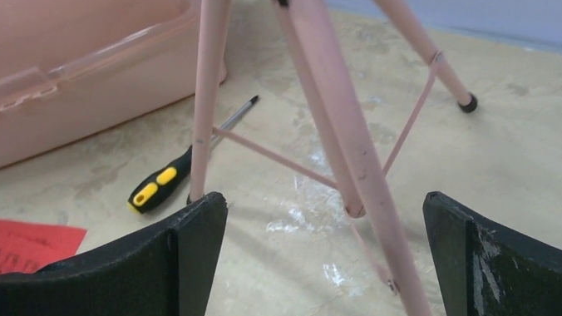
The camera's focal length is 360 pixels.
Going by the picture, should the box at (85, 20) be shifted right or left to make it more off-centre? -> left
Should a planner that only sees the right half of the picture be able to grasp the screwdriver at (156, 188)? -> no
